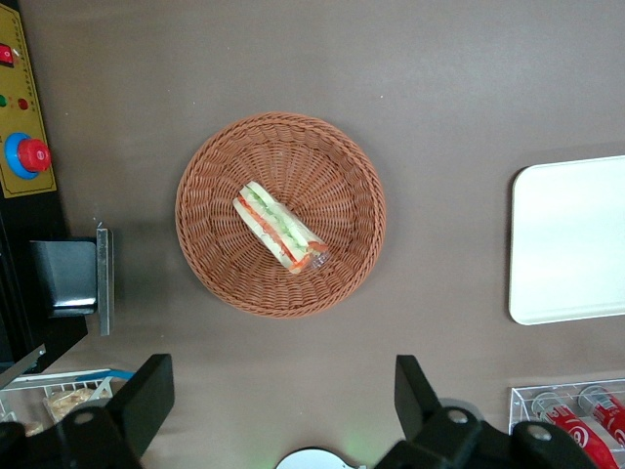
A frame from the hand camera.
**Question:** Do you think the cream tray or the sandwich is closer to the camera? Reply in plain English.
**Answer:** The sandwich is nearer.

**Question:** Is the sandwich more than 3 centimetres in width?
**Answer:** Yep

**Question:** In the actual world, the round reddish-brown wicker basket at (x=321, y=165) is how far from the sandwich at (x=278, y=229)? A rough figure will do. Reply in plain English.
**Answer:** approx 12 centimetres

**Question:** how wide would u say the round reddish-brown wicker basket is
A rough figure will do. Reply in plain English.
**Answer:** About 29 centimetres, judging by the image.

